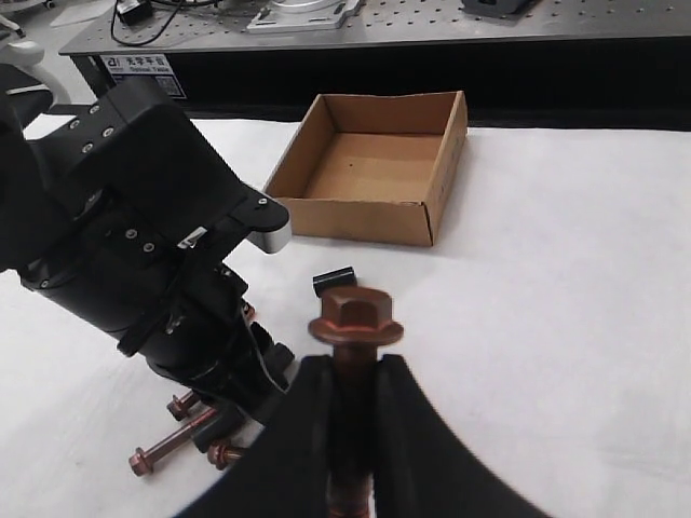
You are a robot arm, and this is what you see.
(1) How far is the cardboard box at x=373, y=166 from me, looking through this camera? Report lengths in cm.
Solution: 50.5 cm.
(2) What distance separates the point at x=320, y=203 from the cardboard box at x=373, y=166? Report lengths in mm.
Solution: 101 mm.
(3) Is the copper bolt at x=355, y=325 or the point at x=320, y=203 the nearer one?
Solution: The copper bolt at x=355, y=325.
